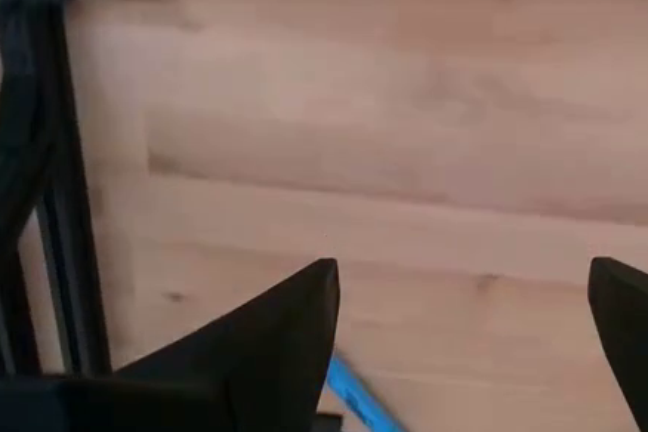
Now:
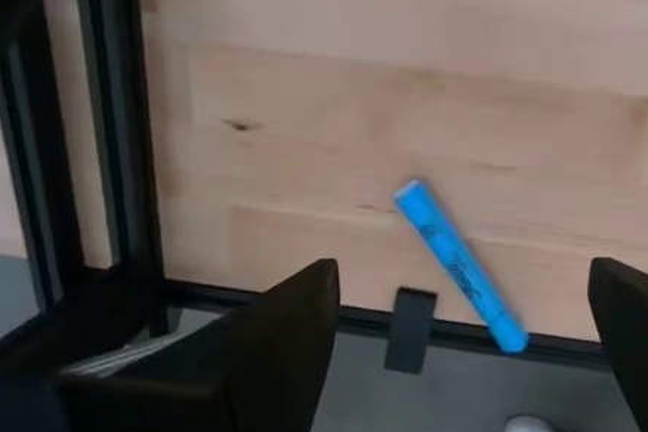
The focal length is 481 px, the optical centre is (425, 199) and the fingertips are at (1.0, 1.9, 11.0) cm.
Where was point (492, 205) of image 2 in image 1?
[378, 349]
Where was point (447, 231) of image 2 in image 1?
[342, 373]
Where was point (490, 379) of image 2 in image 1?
out of view
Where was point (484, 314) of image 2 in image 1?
out of view
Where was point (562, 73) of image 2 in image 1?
[422, 258]
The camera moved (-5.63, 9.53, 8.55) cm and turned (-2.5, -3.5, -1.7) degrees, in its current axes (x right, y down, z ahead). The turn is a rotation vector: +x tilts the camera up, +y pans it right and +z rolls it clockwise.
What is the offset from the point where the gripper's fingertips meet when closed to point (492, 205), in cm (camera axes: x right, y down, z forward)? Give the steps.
Same point in image 1: (378, 349)
Lens distortion: small
Without the rotation = (378, 349) rotated by (2.5, 3.5, 1.7) degrees = (404, 325)
Shift in y = 325 − 205 = 120 px
Pixels from centre = 325 − 199 = 126 px
Depth = (focal length × move down − pixels from centre × move ahead) / shift = (481 × 9.53 − 126 × 8.55) / 120 = (4583.93 − 1077.3) / 120 = 3506.63 / 120 = 29.2 cm
Right of the camera = (x − centre x) × depth / focal length = (492 − 425) × 29.2 / 481 = 4.1 cm
Down from the camera = (y − centre y) × depth / focal length = (205 − 199) × 29.2 / 481 = 0.4 cm
Offset = (right, down, depth) − fingertips = (4.1, 0.4, 29.2) − (1.0, 1.9, 11.0) = (3.1, -1.5, 18.2) cm
Between the fingers? no
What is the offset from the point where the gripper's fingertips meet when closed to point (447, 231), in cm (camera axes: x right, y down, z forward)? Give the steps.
Same point in image 1: (342, 373)
Lens distortion: small
Without the rotation = (342, 373) rotated by (2.5, 3.5, 1.7) degrees = (368, 346)
Shift in y = 346 − 231 = 115 px
Pixels from centre = 346 − 199 = 147 px
Depth = (focal length × move down − pixels from centre × move ahead) / shift = (481 × 9.53 − 147 × 8.55) / 115 = (4583.93 − 1256.85) / 115 = 3327.08 / 115 = 28.9 cm
Right of the camera = (x − centre x) × depth / focal length = (447 − 425) × 28.9 / 481 = 1.3 cm
Down from the camera = (y − centre y) × depth / focal length = (231 − 199) × 28.9 / 481 = 1.9 cm
Offset = (right, down, depth) − fingertips = (1.3, 1.9, 28.9) − (1.0, 1.9, 11.0) = (0.3, 0.0, 17.9) cm
Between the fingers? no
